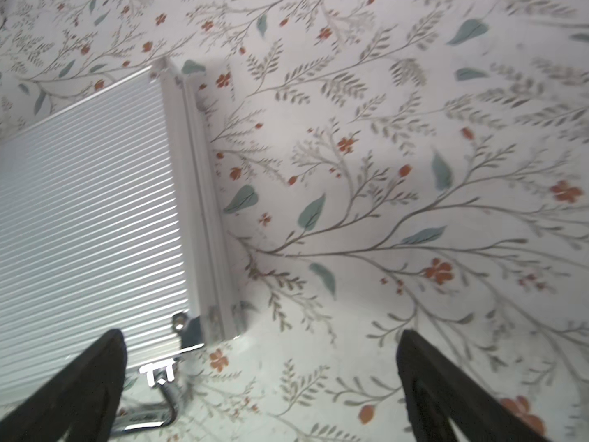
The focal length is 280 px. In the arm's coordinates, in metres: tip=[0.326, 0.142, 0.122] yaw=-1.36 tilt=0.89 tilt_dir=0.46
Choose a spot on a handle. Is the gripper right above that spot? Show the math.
Handle: at (148, 414)
Going straight down, the gripper lands at: (309, 331)
Error right in the image ≈ -0.123 m
Error up in the image ≈ -0.054 m
Image right, in the arm's axes = (cos(yaw), sin(yaw)) = (cos(-1.36), sin(-1.36)) = (0.209, -0.978)
Image up, in the arm's axes = (-sin(yaw), cos(yaw)) = (0.978, 0.209)
Move = error right × image right + error up × image up = -0.123 × (0.209, -0.978) + (-0.054) × (0.978, 0.209) = (-0.079, 0.109) m
Target = tip + move = (0.326, 0.142) + (-0.079, 0.109) = (0.247, 0.251) m
Length of the move = √((-0.079)² + 0.109²) = 0.135 m
Lined up (within 0.02 m)? 0.135 ≥ 0.02, so no
